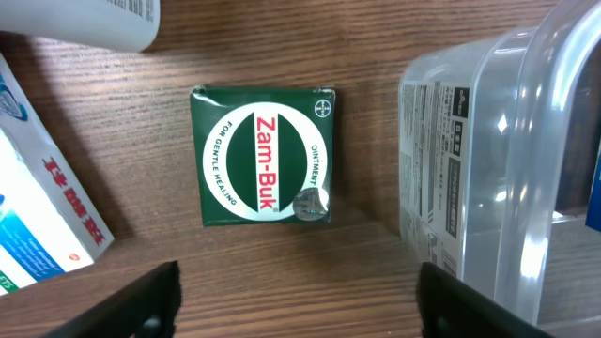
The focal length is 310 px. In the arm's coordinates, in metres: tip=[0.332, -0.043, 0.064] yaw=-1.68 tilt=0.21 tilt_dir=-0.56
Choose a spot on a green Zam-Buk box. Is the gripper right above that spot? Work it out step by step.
Green Zam-Buk box: at (261, 127)
Going straight down, the gripper lands at: (289, 212)
Offset right in the image ≈ -0.013 m
Offset up in the image ≈ 0.041 m
Image right, in the arm's axes = (cos(yaw), sin(yaw)) = (cos(-1.68), sin(-1.68)) = (-0.109, -0.994)
Image up, in the arm's axes = (-sin(yaw), cos(yaw)) = (0.994, -0.109)
Move = offset right × image right + offset up × image up = -0.013 × (-0.109, -0.994) + 0.041 × (0.994, -0.109) = (0.042, 0.008) m
Goal = tip + move = (0.332, -0.043) + (0.042, 0.008) = (0.374, -0.035) m
Length of the move = √(0.042² + 0.008²) = 0.043 m
Lined up (within 0.02 m)? 0.043 ≥ 0.02, so no
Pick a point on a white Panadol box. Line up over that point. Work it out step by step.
White Panadol box: at (54, 235)
Going straight down, the gripper lands at: (289, 212)
Offset right in the image ≈ -0.105 m
Offset up in the image ≈ -0.006 m
Image right, in the arm's axes = (cos(yaw), sin(yaw)) = (cos(-1.68), sin(-1.68)) = (-0.109, -0.994)
Image up, in the arm's axes = (-sin(yaw), cos(yaw)) = (0.994, -0.109)
Move = offset right × image right + offset up × image up = -0.105 × (-0.109, -0.994) + (-0.006) × (0.994, -0.109) = (0.005, 0.105) m
Goal = tip + move = (0.332, -0.043) + (0.005, 0.105) = (0.337, 0.062) m
Length of the move = √(0.005² + 0.105²) = 0.105 m
Lined up to begin with (within 0.02 m)? 0.105 ≥ 0.02, so no
